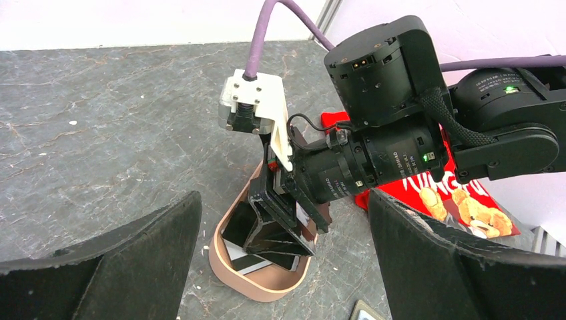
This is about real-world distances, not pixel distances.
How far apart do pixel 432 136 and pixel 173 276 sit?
192 millimetres

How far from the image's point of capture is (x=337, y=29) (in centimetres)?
80.7

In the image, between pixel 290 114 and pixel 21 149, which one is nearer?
pixel 21 149

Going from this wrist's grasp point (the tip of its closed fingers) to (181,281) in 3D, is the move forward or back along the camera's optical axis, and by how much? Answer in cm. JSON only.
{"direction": "back", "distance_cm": 3.1}

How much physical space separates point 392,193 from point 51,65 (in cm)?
54.3

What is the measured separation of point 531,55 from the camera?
1.831 ft

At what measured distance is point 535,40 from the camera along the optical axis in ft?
1.78

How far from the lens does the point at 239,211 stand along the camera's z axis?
32.5cm

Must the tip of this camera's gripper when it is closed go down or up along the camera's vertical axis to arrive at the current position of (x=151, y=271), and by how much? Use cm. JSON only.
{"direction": "down", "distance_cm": 1.7}

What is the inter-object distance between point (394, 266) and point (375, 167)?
12.4cm

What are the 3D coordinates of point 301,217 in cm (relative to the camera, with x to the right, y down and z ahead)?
(1.2, 5.1, 26.2)

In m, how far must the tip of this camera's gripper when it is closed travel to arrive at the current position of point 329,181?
0.10

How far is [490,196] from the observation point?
0.67m

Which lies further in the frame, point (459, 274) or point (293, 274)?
point (293, 274)

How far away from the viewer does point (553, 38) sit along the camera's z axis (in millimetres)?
526

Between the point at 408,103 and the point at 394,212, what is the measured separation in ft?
0.37

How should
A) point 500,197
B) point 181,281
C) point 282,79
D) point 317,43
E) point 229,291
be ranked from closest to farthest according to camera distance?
point 181,281
point 229,291
point 282,79
point 500,197
point 317,43

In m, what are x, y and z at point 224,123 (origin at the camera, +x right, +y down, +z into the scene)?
(-0.045, -0.027, 0.208)

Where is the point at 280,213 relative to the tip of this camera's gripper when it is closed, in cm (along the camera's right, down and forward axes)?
(-0.4, 2.4, 8.1)

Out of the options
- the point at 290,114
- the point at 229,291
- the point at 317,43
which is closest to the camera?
the point at 229,291

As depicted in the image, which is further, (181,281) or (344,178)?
(344,178)

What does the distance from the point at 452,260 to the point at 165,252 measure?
92mm

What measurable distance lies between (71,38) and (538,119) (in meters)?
0.56

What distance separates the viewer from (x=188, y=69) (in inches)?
19.85

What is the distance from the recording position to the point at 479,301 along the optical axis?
6.3 centimetres

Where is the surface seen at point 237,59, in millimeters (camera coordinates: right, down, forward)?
(-103, -208, 588)

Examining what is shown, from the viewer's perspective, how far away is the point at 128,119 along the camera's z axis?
0.38 meters
